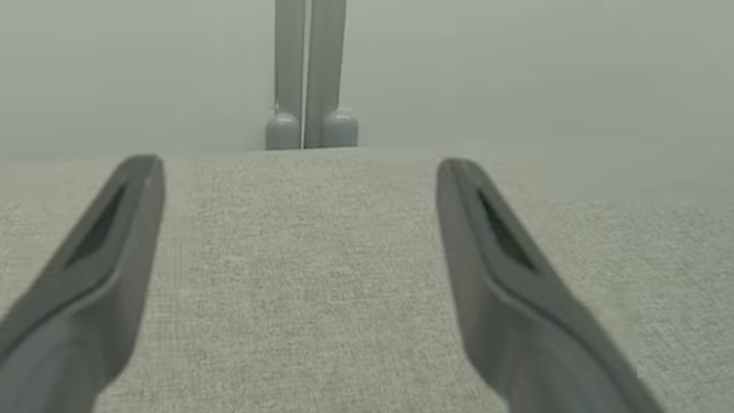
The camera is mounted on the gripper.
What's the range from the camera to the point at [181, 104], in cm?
74 centimeters
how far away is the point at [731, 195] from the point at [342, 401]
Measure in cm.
29 centimeters
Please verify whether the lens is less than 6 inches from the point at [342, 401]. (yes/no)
no
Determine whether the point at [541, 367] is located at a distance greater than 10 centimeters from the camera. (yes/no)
no
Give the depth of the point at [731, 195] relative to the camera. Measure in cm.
43 centimeters
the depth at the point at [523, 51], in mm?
810 millimeters
